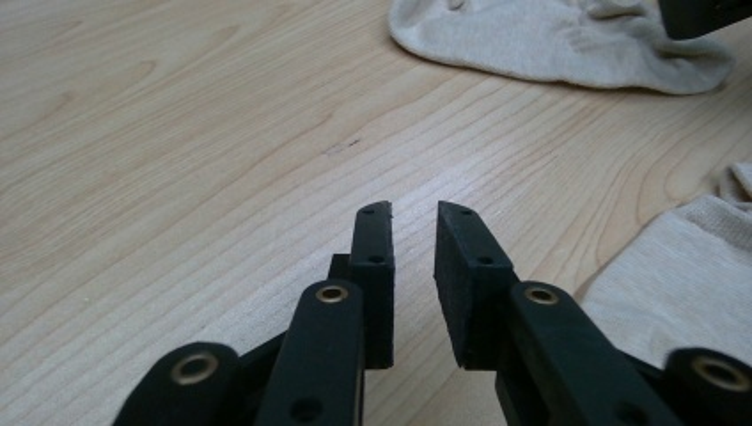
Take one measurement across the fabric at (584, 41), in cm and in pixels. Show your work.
Physical span ≈ 18.2 cm
Edge pixels: (390, 27), (728, 52)
Span in pixels = √((728 − 390)² + (52 − 27)²) = 339 px
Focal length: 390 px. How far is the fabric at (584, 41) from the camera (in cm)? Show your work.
Distance from the camera = focal length × physical span ÷ span in pixels = 390 × 18.2 ÷ 339 = 20.9 cm
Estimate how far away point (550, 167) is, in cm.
16.6
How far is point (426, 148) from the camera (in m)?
0.171
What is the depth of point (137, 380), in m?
0.118
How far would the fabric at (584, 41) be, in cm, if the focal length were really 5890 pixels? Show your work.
Distance from the camera = focal length × physical span ÷ span in pixels = 5890 × 18.2 ÷ 339 = 316.2 cm
